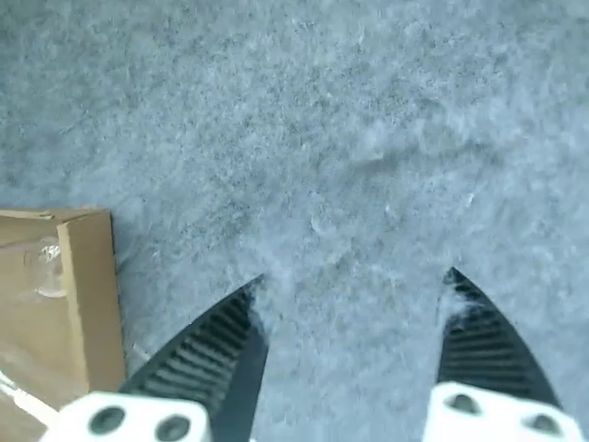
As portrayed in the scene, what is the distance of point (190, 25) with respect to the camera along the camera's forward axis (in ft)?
0.689

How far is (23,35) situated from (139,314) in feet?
0.537

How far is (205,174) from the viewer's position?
224 mm

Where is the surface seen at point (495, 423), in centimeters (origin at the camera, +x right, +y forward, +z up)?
(3.4, 7.0, -3.4)

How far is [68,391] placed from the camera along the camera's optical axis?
26.0 centimetres

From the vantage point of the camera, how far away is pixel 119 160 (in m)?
0.227

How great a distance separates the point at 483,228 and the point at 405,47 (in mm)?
99

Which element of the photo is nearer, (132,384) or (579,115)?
(132,384)

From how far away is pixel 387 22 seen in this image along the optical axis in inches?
7.89

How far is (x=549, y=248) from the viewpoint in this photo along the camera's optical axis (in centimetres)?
21.4

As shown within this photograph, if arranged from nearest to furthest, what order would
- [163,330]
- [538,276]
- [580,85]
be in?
[580,85] < [538,276] < [163,330]

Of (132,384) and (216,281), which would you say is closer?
(132,384)

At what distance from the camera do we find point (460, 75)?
202 millimetres

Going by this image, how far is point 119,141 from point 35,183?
0.056 m

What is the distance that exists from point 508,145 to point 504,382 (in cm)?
15.5

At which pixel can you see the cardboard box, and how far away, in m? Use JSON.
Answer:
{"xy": [86, 281], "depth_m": 0.207}

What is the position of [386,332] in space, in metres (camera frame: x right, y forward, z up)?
(0.052, 0.232, -0.063)

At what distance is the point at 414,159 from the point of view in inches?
8.34
